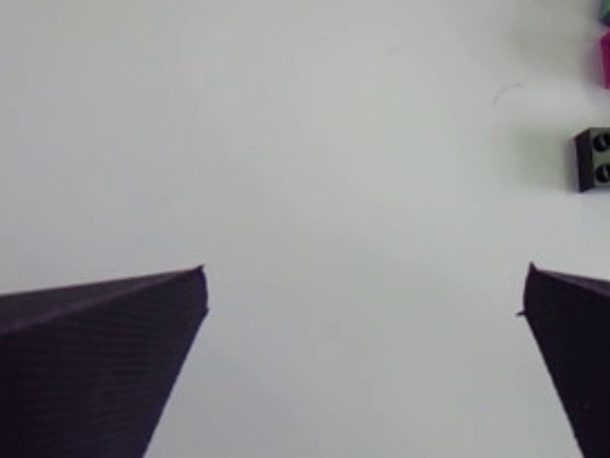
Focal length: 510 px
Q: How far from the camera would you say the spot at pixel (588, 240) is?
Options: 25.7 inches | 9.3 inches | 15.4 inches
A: 9.3 inches
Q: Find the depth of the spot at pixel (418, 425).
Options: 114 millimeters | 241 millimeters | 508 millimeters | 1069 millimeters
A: 241 millimeters
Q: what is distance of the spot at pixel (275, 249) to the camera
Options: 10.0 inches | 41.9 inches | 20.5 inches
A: 10.0 inches
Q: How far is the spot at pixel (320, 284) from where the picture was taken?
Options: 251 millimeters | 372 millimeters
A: 251 millimeters
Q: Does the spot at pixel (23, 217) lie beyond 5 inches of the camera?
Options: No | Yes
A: Yes
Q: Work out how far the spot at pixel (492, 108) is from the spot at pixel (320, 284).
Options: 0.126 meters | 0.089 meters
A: 0.126 meters
